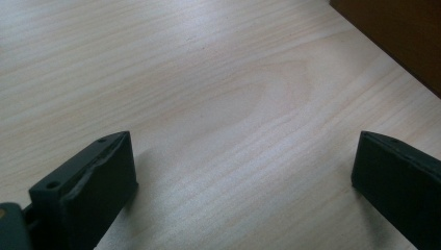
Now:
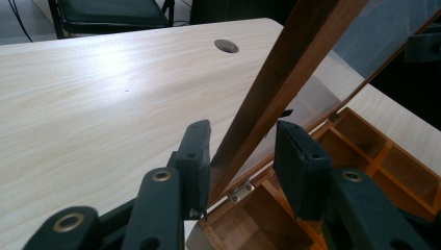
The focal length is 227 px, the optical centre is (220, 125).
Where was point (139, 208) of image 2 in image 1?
on the gripper
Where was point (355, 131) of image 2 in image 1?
out of view
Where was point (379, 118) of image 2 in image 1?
out of view
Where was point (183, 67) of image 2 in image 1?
out of view
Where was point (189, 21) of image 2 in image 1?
out of view
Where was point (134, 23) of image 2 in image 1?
out of view
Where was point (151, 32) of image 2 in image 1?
out of view
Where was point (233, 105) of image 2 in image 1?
out of view
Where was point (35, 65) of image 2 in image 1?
out of view
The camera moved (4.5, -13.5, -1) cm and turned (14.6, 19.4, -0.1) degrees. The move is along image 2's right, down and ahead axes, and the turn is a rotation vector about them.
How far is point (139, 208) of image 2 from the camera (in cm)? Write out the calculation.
Match in image 1: it moves with the camera, so can't triangulate
Depth by eye ≈ 5.3 cm
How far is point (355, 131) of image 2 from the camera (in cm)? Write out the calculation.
Match in image 1: out of view, so can't triangulate
Depth by eye ≈ 29.6 cm
